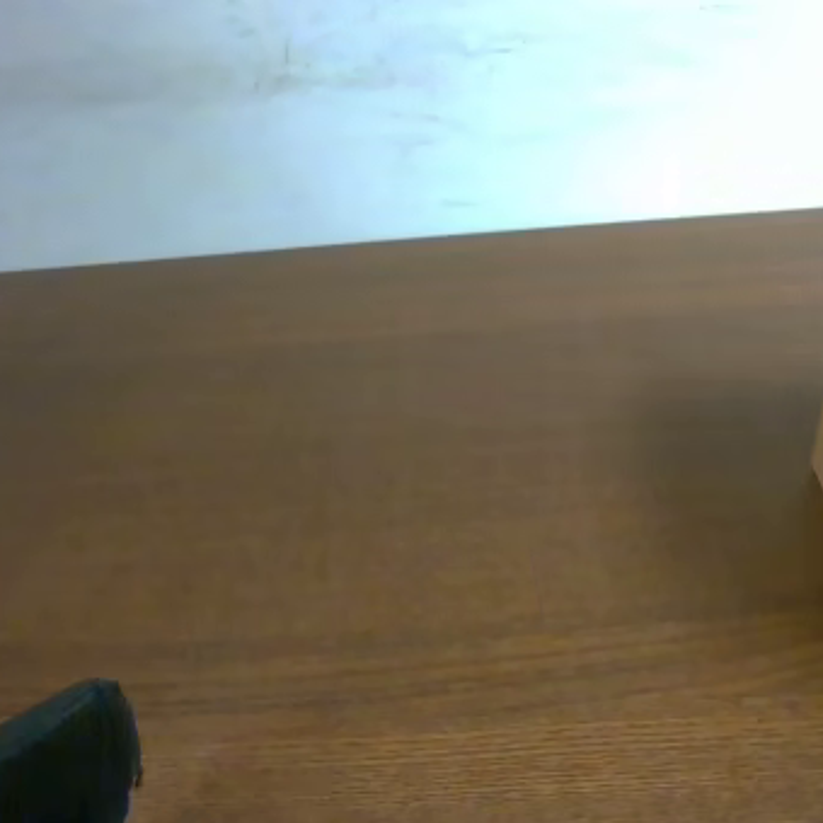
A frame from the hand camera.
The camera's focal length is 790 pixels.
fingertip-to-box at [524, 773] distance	7.0 inches.
